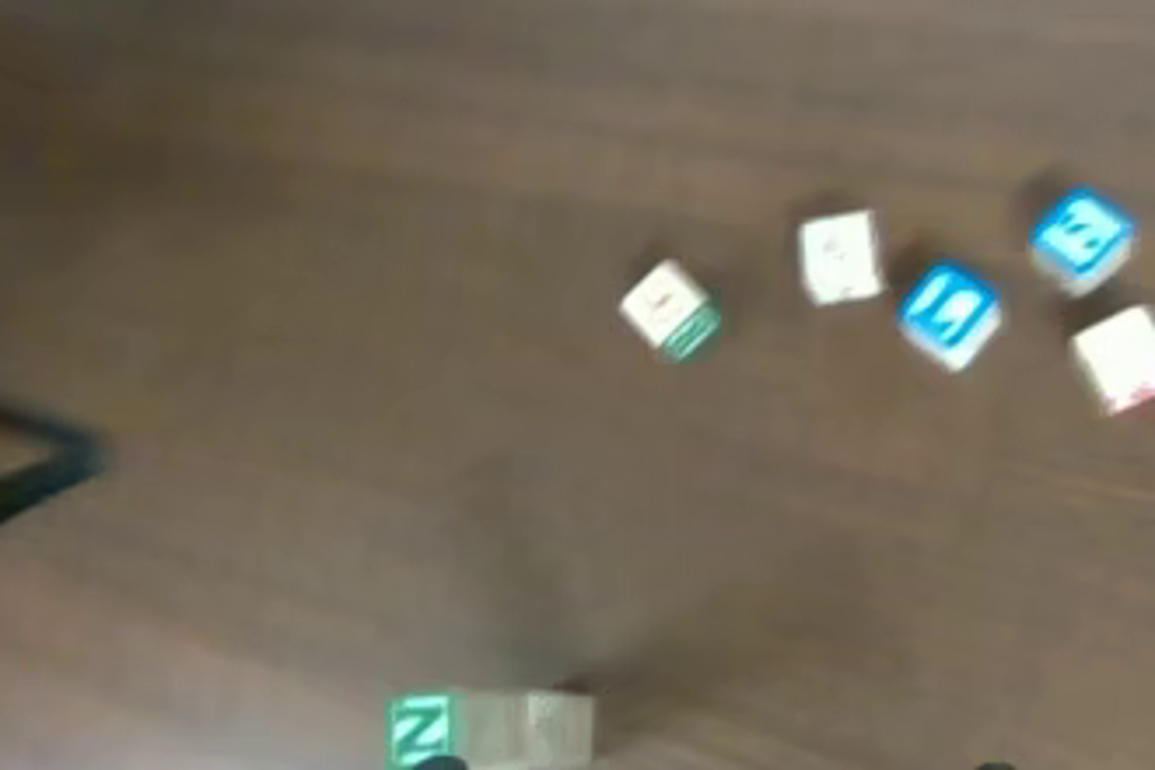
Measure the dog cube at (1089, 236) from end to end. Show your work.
Real size ≈ 3.7 cm
Endpoints: (1050, 276), (1114, 212)
Size in pixels = √((1114 - 1050)² + (276 - 212)²) = 91 px
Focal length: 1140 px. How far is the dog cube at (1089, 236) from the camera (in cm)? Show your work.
Depth = focal length · real size / size in pixels = 1140 · 3.7 / 91 = 46.4 cm
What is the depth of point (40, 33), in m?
0.775
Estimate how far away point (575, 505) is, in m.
0.551
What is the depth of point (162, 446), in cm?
63.8
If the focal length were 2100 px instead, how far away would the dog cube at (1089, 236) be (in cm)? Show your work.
Depth = focal length · real size / size in pixels = 2100 · 3.7 / 91 = 85.4 cm
